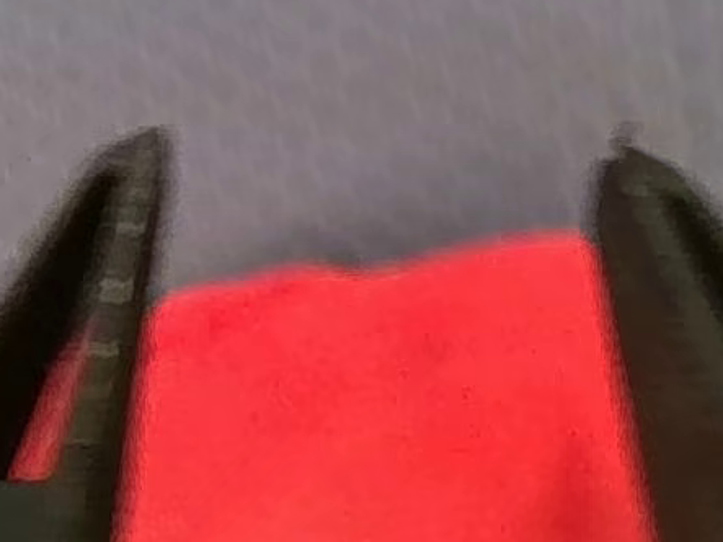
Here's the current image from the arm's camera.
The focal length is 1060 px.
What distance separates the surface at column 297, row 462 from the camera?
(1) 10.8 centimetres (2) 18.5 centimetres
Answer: (2)
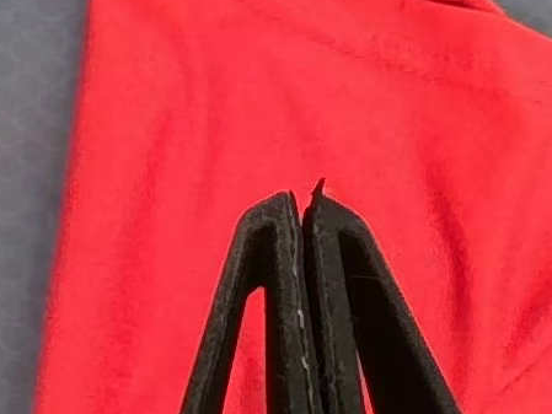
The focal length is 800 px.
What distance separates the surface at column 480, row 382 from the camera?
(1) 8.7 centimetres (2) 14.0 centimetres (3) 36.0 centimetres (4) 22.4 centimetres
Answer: (4)
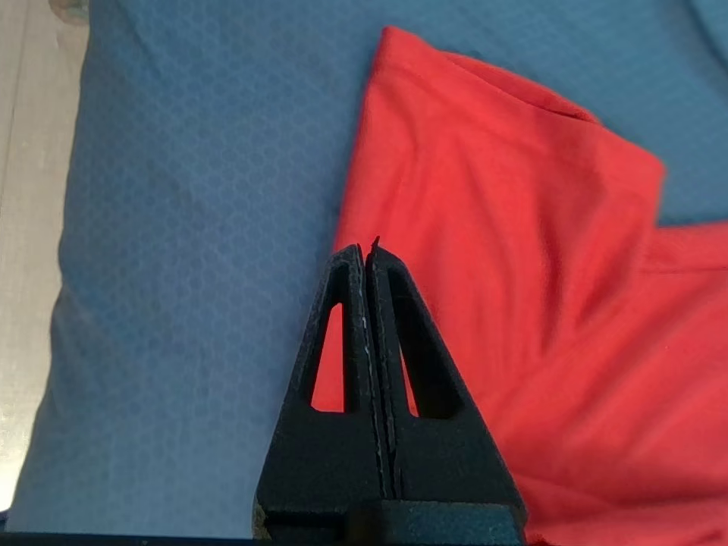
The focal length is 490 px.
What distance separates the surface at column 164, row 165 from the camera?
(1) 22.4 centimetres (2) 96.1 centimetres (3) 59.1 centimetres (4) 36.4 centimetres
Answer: (1)
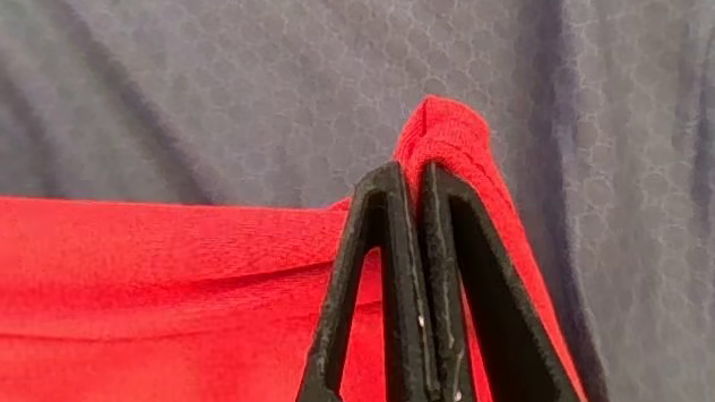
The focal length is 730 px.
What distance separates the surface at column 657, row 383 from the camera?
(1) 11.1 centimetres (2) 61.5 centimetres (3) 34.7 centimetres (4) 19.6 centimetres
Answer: (4)
